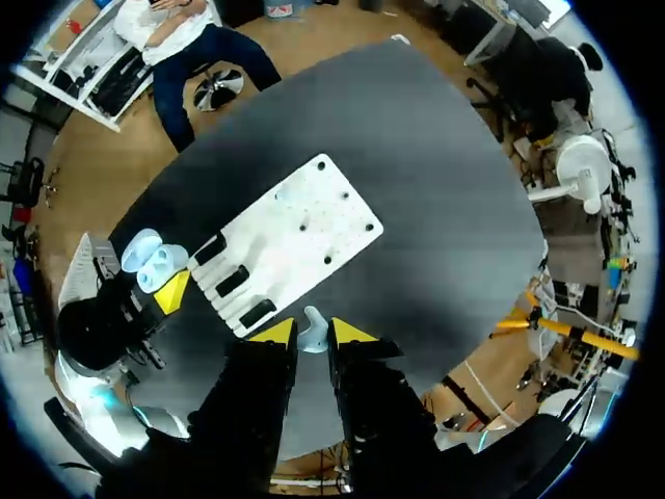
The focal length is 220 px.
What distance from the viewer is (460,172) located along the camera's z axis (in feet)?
1.119

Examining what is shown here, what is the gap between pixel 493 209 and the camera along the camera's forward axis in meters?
0.342

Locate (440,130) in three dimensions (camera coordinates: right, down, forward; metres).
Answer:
(0.233, -0.218, 0.342)

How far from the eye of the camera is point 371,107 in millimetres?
341

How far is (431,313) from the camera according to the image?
1.109ft

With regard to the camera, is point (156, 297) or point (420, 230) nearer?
point (156, 297)

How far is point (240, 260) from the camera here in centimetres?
32.8

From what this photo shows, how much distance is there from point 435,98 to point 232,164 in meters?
0.430

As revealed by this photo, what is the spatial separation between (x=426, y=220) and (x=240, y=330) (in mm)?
358

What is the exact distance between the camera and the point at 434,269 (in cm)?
33.9

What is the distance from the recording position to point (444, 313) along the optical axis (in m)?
0.339

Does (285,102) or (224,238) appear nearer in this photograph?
(224,238)

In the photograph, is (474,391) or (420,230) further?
(474,391)

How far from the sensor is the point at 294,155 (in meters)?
0.338

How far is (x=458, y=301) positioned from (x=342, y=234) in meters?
0.255

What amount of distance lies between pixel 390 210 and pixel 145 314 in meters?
0.353

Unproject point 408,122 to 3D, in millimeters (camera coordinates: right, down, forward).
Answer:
(164, -223, 342)

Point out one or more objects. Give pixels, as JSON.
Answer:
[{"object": "small pale blue earbud", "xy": [313, 333]}]
